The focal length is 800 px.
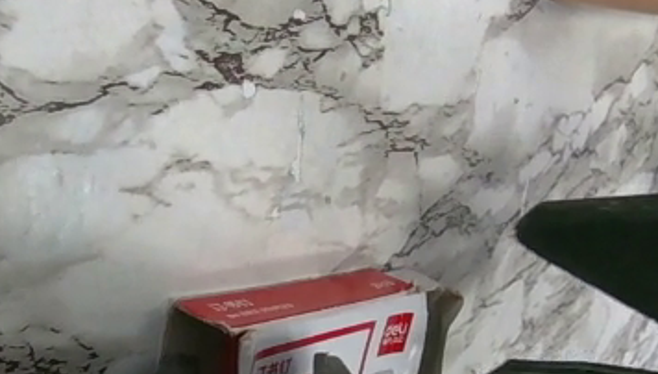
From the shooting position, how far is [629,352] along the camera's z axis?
0.476 meters

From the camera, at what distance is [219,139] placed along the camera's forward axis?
142mm

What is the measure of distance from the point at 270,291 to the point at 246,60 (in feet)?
0.152

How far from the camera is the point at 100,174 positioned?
122mm

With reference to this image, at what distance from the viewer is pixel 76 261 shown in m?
0.122

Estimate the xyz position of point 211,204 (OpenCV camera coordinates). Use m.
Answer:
(-0.021, 0.003, 0.144)

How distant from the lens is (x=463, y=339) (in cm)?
25.8

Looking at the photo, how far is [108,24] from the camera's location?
11.7 centimetres

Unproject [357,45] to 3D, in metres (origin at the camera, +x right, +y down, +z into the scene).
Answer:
(0.006, -0.029, 0.168)

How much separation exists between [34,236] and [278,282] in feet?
0.208

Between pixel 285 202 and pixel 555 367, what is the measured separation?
67 millimetres

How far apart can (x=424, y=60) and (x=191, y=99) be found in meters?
0.075

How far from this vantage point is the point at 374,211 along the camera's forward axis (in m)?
0.191

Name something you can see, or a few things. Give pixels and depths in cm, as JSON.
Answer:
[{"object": "small flat red box", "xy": [370, 345], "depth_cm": 17.1}]

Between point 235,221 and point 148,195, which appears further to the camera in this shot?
point 235,221

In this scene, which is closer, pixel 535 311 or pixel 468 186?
pixel 468 186

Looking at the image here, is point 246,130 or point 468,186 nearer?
point 246,130

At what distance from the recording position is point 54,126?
0.113m
